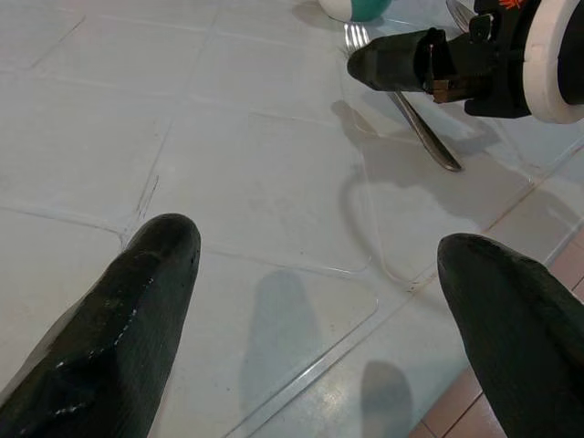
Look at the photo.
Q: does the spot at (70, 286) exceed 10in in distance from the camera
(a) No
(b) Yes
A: (a) No
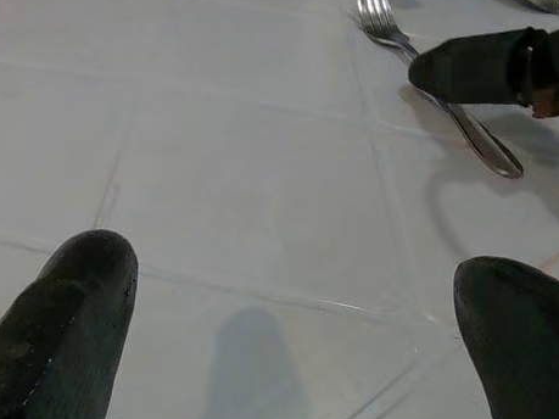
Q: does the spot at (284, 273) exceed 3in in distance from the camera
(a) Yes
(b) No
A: (a) Yes
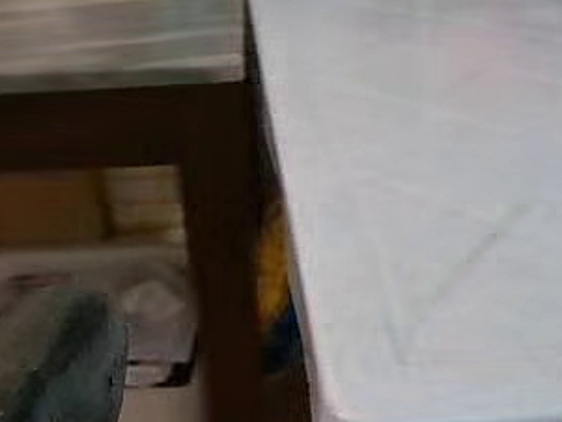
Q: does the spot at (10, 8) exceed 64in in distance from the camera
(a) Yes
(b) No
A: (b) No
